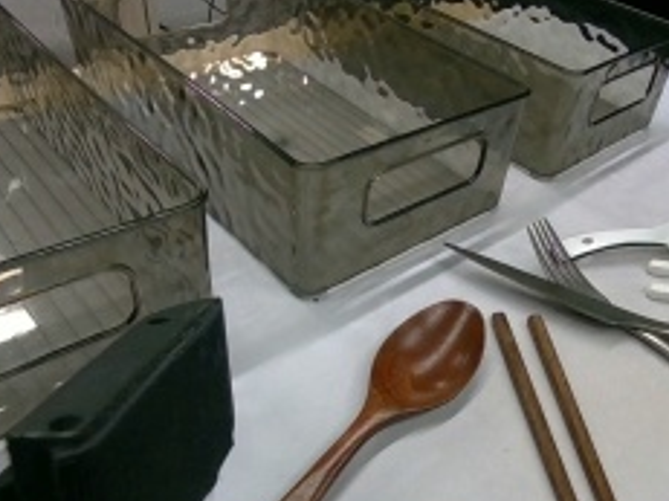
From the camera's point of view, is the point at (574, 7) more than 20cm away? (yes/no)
yes

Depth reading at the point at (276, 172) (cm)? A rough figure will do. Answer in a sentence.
Looking through the camera, the point at (276, 172) is about 28cm away.

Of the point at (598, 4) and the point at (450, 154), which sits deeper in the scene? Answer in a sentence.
Between the point at (450, 154) and the point at (598, 4), the one that lies farther from the camera is the point at (598, 4).

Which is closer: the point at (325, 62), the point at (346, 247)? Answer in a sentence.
From the camera's viewpoint, the closer of the point at (325, 62) and the point at (346, 247) is the point at (346, 247).

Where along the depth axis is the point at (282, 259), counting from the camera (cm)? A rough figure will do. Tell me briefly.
The depth at the point at (282, 259) is 31cm.

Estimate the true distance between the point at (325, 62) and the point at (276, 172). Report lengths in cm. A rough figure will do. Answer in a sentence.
From the point at (325, 62) to the point at (276, 172) it is 23cm.

